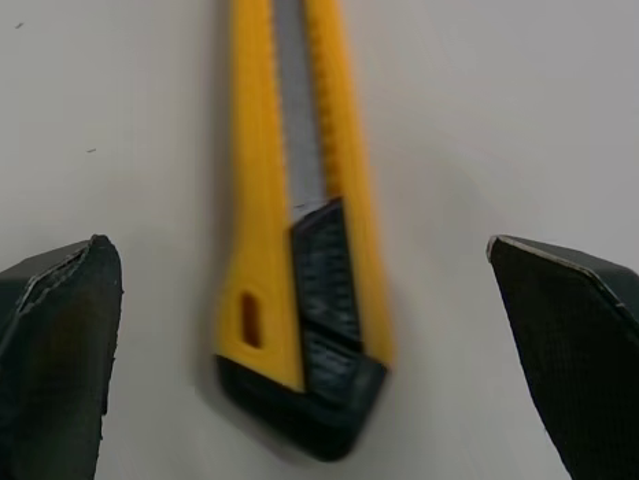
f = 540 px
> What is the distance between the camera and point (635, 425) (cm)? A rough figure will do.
Looks like 7 cm.
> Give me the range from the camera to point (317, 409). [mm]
Looks like 96 mm.
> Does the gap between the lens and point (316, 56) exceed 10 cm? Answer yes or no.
yes
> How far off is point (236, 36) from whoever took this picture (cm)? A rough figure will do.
Somewhere near 12 cm.
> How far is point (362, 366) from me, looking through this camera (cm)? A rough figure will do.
That's 10 cm.
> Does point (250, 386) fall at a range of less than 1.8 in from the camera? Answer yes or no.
no
